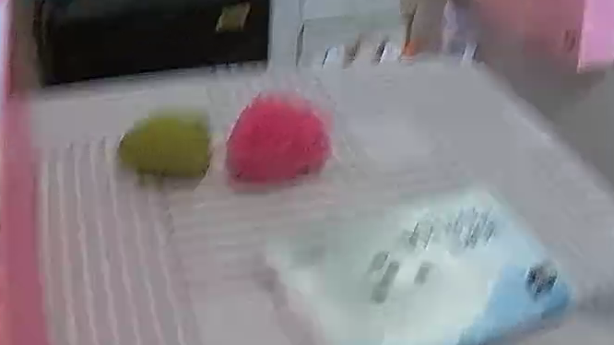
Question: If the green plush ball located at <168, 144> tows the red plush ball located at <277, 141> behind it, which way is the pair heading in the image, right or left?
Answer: Left.

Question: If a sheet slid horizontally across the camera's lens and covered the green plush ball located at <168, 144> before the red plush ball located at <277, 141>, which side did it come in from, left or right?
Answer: Left.

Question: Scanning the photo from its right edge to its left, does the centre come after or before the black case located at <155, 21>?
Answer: Before.

